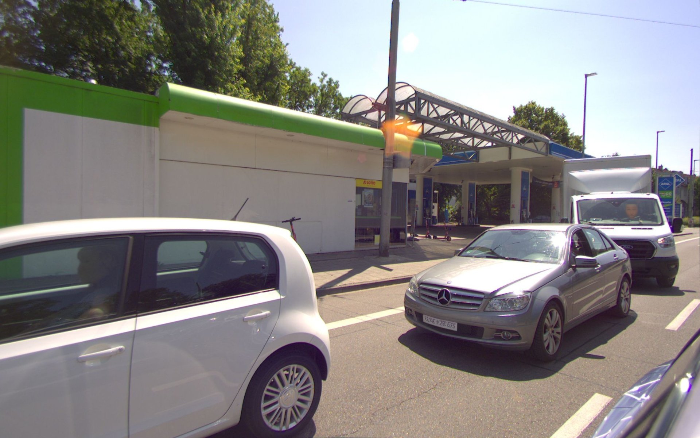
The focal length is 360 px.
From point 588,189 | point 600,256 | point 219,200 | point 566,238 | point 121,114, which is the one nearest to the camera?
point 600,256

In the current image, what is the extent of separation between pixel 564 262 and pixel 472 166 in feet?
79.3

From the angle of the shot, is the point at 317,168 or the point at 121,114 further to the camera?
the point at 317,168

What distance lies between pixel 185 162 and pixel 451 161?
20705 mm

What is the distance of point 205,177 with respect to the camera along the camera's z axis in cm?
911

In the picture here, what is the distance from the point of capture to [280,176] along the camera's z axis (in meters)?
10.5

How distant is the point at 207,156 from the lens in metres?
9.10

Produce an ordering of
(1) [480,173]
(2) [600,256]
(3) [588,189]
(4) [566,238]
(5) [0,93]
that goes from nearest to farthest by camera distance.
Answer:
(2) [600,256] → (4) [566,238] → (5) [0,93] → (3) [588,189] → (1) [480,173]

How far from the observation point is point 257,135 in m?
9.97

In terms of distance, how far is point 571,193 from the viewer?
36.7 feet

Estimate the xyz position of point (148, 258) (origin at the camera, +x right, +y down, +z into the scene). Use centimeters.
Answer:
(-139, 30, 256)

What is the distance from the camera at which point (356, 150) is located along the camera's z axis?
1225 centimetres

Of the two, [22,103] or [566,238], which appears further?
[22,103]

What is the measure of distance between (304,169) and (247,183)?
187 centimetres

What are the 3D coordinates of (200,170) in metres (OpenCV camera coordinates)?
(-3.63, -1.06, 9.05)

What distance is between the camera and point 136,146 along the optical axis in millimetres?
7921

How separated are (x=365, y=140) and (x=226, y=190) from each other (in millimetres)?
4282

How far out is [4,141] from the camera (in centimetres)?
657

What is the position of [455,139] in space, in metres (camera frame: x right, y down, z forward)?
(6.37, -4.14, 20.84)

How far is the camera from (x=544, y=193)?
158ft

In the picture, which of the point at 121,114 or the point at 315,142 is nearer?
the point at 121,114

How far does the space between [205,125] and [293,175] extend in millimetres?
2777

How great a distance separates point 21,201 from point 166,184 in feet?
8.47
